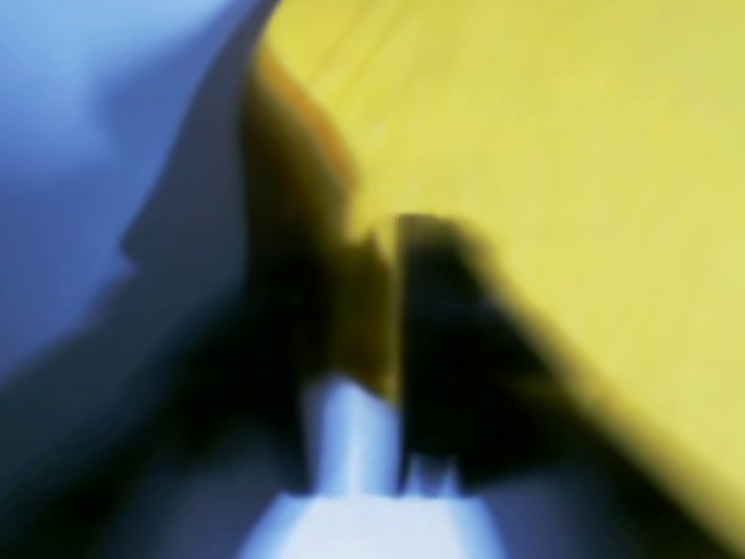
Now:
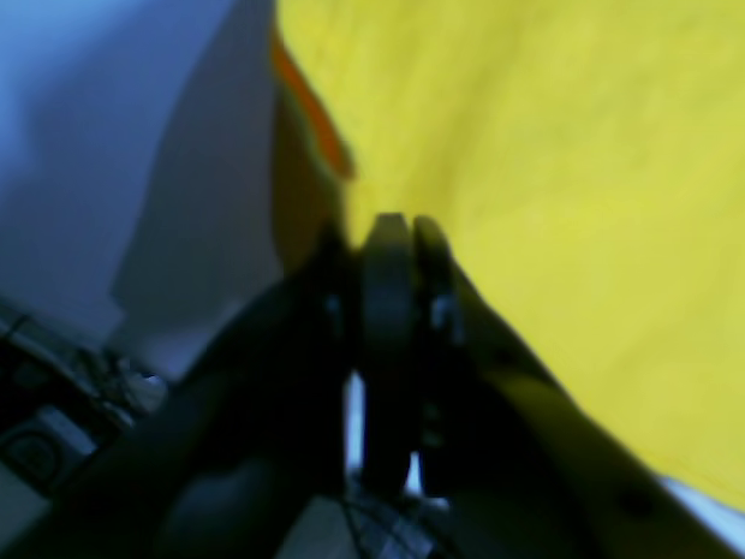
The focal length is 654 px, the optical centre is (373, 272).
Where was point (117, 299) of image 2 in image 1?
moved
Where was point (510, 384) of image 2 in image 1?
on the gripper
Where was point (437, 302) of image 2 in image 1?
on the gripper
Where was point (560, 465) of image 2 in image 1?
on the gripper
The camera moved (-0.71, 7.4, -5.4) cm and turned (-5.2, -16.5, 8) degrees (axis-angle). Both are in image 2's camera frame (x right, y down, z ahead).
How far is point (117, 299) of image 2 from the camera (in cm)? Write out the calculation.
Match in image 1: it moved, so can't triangulate
Estimated depth ≈ 13.8 cm
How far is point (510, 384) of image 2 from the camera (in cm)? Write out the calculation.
Match in image 1: it moves with the camera, so can't triangulate
Estimated depth ≈ 7.7 cm
